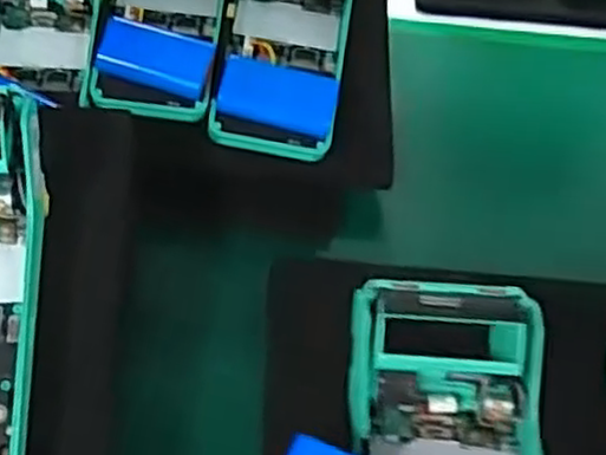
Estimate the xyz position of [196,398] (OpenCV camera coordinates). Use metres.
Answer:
(-0.057, 0.089, 0.431)

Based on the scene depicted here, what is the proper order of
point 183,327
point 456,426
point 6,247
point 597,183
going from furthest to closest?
point 597,183
point 183,327
point 456,426
point 6,247

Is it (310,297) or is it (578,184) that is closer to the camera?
(310,297)

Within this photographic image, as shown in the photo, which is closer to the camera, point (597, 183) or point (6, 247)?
point (6, 247)

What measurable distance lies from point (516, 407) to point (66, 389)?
0.650ft

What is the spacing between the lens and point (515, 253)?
37.93 inches

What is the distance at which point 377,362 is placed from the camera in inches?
14.88

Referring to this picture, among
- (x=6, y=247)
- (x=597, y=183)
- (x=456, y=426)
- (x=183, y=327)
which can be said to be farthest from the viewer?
(x=597, y=183)

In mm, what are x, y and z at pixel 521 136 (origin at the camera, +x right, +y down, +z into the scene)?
(230, -101, 948)

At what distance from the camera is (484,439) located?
40.4cm

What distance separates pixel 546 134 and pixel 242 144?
53.8 cm

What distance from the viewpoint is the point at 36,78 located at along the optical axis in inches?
18.81

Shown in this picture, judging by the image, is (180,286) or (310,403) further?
(180,286)

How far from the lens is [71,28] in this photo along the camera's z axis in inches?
20.10

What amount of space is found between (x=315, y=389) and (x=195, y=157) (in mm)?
160

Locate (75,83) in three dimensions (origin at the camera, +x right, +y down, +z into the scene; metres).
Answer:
(-0.139, -0.088, 0.479)

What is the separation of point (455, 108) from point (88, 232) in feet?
2.188

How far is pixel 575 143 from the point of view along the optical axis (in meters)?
0.923

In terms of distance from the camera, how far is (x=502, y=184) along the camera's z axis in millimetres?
964

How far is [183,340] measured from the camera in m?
0.451

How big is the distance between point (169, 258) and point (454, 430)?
0.179 meters

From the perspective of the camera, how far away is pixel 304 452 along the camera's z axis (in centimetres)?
36.1

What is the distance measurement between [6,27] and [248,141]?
0.176 meters
